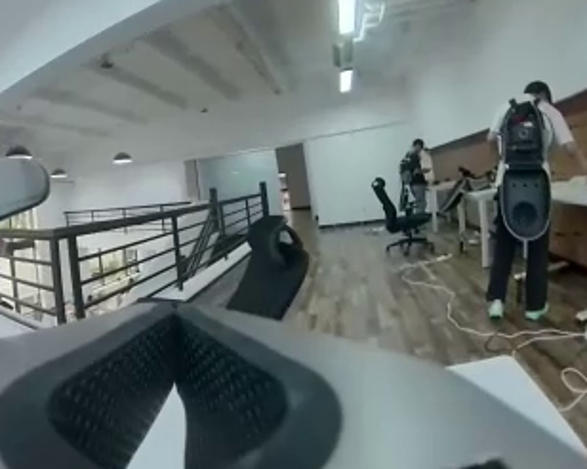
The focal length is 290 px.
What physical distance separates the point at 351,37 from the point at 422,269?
2605 millimetres

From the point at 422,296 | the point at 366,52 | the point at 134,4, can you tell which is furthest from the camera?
the point at 366,52

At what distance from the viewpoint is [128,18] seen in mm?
946

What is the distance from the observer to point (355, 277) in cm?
342.1

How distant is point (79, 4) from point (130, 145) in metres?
5.643

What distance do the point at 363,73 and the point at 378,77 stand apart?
0.438 metres

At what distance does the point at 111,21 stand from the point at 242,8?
7.636 feet

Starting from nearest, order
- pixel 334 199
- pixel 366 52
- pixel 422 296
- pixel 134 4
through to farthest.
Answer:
pixel 134 4
pixel 422 296
pixel 366 52
pixel 334 199

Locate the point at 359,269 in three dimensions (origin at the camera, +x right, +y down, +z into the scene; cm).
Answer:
(77.0, 41.6, 365.0)

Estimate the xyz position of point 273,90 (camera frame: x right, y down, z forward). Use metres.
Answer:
(-0.252, -2.812, 5.341)

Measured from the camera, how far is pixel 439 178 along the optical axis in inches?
191.26

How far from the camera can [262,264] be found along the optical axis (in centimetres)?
119.9

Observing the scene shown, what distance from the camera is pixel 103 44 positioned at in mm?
1079

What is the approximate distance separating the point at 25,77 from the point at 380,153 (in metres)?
5.604

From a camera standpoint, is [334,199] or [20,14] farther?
[334,199]

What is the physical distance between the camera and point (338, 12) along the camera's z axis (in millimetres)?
2399

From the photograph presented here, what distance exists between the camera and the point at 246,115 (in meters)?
5.749

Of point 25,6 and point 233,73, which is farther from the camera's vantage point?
point 233,73

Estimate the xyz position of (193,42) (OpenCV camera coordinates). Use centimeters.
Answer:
(-121.8, -263.3, 321.9)

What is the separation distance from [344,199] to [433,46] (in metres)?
3.037

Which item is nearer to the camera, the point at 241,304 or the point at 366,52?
the point at 241,304

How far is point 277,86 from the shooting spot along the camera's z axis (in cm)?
519.4

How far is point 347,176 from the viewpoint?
5.740 metres
